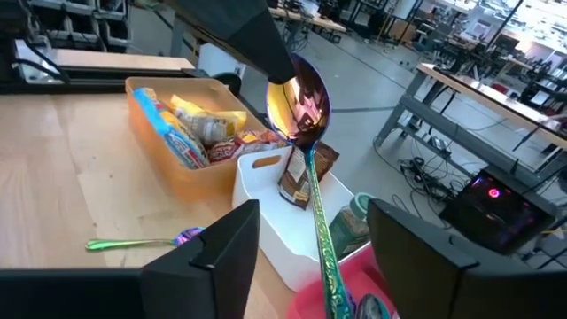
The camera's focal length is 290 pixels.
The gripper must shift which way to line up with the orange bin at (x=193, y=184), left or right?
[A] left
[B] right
A
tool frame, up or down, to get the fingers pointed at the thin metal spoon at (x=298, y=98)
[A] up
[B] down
A
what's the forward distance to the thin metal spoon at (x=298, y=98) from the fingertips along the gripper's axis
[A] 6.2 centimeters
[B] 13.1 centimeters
A
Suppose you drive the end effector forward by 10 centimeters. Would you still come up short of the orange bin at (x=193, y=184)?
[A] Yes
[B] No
A
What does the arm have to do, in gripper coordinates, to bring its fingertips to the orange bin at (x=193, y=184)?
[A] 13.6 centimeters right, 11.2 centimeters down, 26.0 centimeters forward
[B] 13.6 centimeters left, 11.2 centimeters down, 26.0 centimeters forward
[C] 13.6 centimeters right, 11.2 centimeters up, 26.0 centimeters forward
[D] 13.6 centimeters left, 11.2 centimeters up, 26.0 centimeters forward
B
